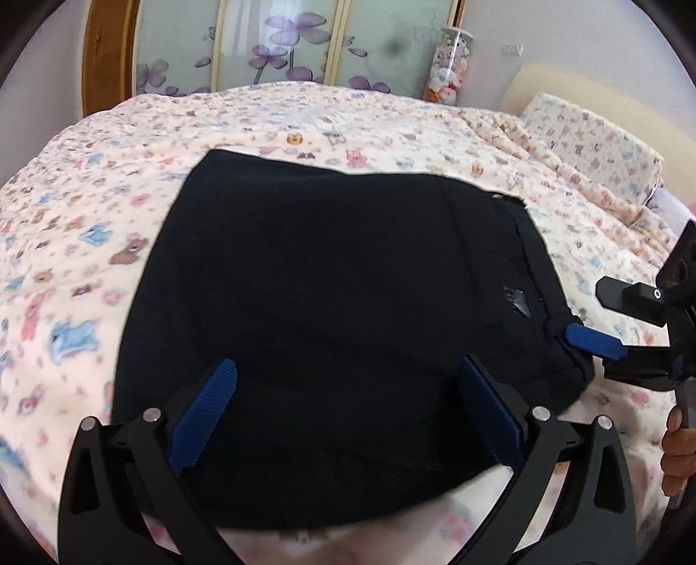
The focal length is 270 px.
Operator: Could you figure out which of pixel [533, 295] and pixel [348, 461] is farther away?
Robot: pixel [533, 295]
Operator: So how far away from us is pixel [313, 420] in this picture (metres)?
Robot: approx. 0.096 metres
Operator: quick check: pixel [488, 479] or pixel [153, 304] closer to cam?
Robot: pixel [488, 479]
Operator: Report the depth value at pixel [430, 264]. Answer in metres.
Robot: approx. 0.154 metres
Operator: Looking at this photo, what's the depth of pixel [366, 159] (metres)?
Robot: approx. 0.328 metres
